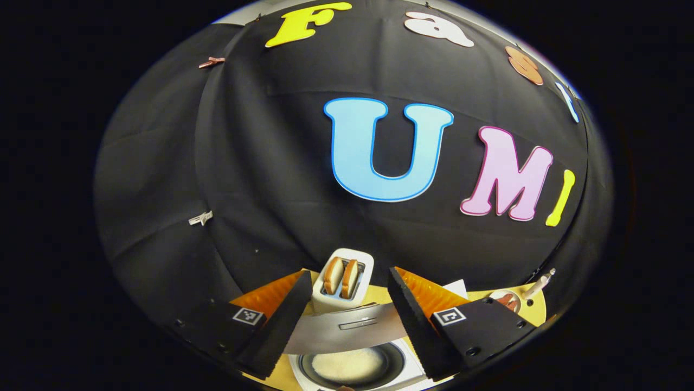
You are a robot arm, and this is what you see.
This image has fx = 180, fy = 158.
pixel (373, 107) to the white toaster located at (342, 276) straight line = 48.4 centimetres.
lens-to-pixel (430, 313) distance = 7.5 centimetres.
deeper object, pixel (400, 197) vs pixel (373, 107) = Pixel (400, 197).
measured distance pixel (283, 175) to pixel (331, 182) = 15.2 centimetres.
estimated 3D distance, pixel (308, 95) to pixel (400, 197) = 41.2 centimetres.
distance camera to pixel (308, 95) = 39.7 centimetres.
pixel (228, 120) z-depth = 44.5 centimetres.
front-most of the white toaster located at (342, 276), pixel (283, 175) = The white toaster located at (342, 276).
